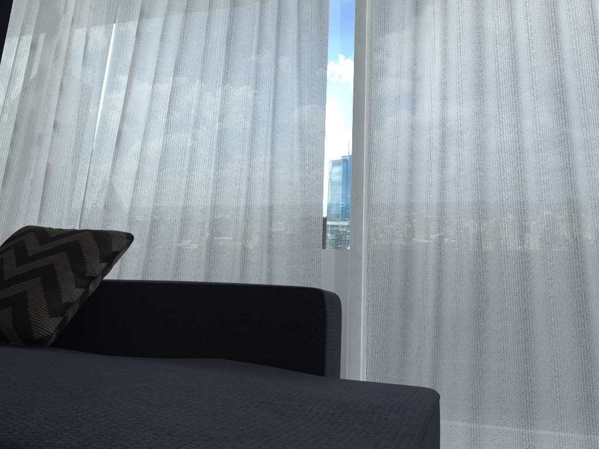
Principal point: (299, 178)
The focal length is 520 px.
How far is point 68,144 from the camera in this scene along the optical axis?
247cm

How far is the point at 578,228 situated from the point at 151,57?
194cm

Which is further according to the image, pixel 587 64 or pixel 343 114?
pixel 343 114

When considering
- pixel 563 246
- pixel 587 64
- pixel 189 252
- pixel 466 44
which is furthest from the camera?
pixel 189 252

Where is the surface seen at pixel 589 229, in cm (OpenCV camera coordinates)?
(93, 16, 166)

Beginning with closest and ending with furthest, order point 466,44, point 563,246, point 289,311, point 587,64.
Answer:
point 289,311 → point 563,246 → point 587,64 → point 466,44

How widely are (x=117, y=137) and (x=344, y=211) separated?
3.48 feet

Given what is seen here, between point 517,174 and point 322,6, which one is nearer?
point 517,174

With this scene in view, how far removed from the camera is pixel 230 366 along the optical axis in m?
1.03

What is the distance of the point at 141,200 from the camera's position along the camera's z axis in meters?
2.25

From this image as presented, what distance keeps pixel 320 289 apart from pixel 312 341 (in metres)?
0.12

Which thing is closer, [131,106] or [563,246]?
[563,246]

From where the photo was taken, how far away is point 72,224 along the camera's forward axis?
2302 millimetres

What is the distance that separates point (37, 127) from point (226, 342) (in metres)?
1.84

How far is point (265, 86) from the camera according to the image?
2.24 m

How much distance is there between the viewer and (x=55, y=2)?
9.03 ft

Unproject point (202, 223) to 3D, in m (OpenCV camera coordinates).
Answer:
(-0.40, 0.19, 2.16)

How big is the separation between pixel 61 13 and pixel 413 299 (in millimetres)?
2333

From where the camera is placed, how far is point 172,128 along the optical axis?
2.26 m

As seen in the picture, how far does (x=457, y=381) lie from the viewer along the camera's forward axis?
1.66 meters

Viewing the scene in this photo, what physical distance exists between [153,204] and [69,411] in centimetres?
169

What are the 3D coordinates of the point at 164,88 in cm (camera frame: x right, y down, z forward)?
(-63, -42, 240)

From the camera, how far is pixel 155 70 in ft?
7.87
